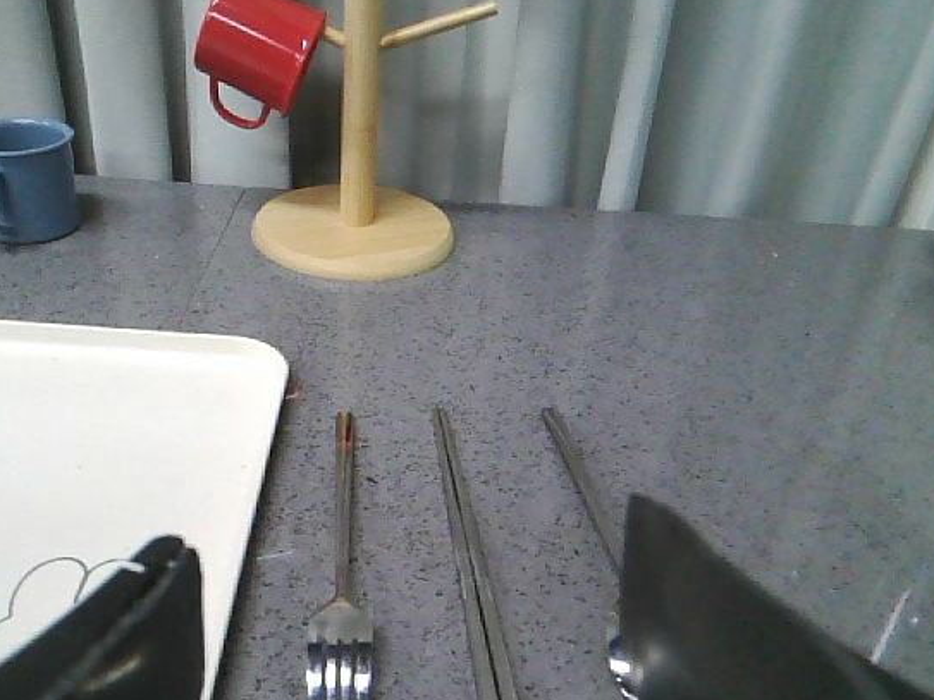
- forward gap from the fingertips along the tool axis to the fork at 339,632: 17.1 cm
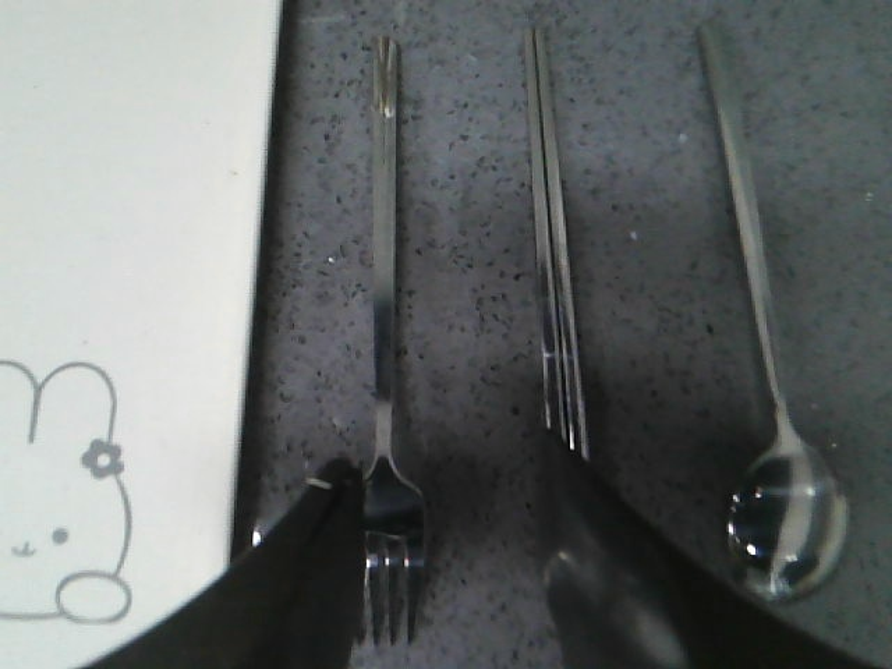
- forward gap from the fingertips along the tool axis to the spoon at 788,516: 7.8 cm
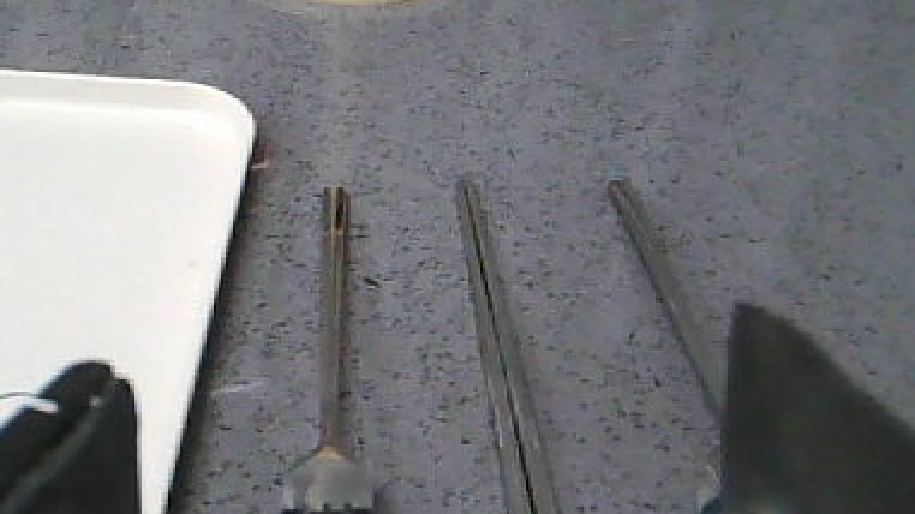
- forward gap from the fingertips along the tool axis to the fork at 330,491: 16.9 cm
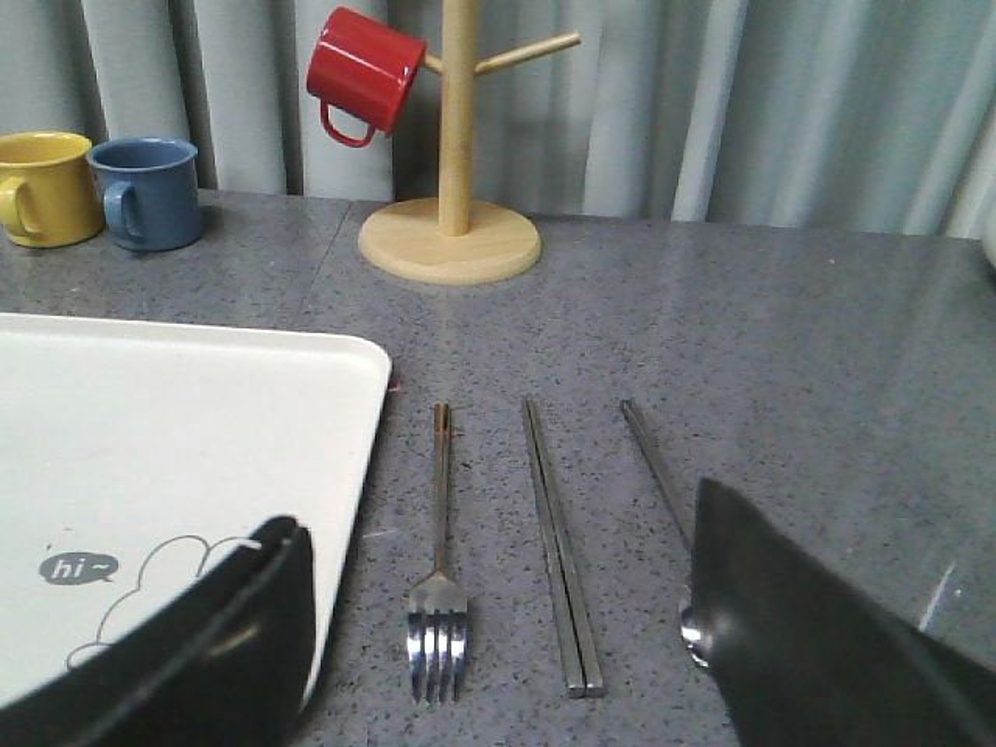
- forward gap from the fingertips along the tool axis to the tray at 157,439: 26.2 cm
